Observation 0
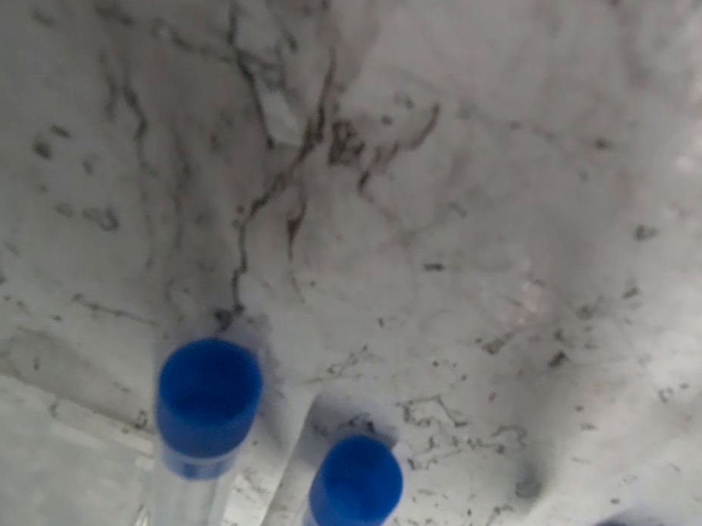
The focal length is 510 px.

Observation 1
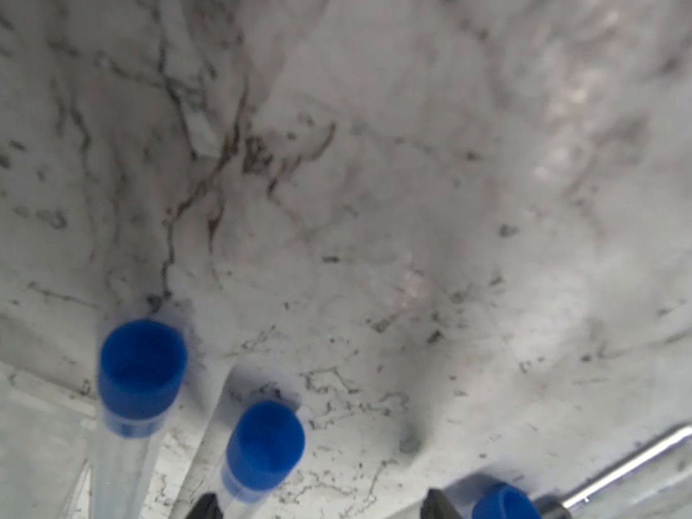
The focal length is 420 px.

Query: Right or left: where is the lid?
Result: Left.
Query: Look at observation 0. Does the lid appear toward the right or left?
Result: Left.
